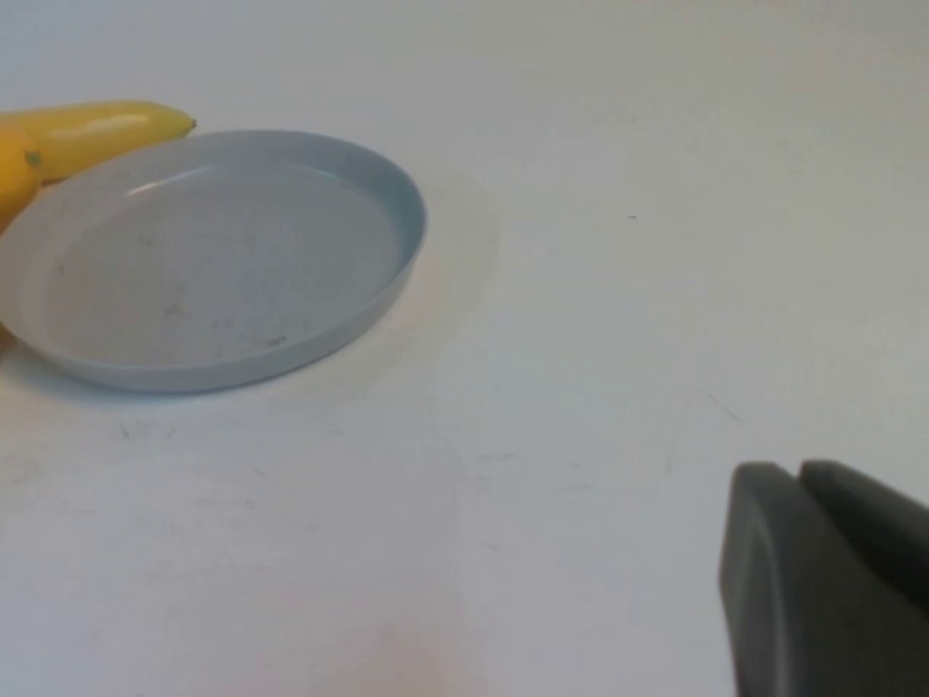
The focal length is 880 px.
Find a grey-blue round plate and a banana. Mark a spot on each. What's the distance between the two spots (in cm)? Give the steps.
Grey-blue round plate: at (218, 260), depth ≈ 38.6 cm
Banana: at (79, 137), depth ≈ 43.3 cm
Offset across the image ≈ 10.4 cm
Depth offset = 43.3 − 38.6 = 4.7 cm
Distance = √(offset across the image² + depth offset²) = √(10.4² + 4.7²) = 11.4 cm
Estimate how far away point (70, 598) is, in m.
0.263
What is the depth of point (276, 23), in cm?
60.3
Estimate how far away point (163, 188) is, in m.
0.427
